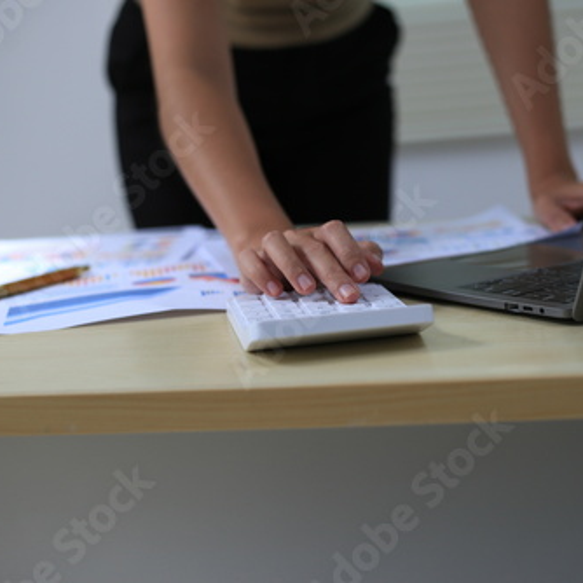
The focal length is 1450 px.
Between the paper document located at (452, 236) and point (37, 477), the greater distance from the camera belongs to the paper document located at (452, 236).
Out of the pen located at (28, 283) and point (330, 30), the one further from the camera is point (330, 30).
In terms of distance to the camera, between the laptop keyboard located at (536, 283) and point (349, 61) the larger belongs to point (349, 61).
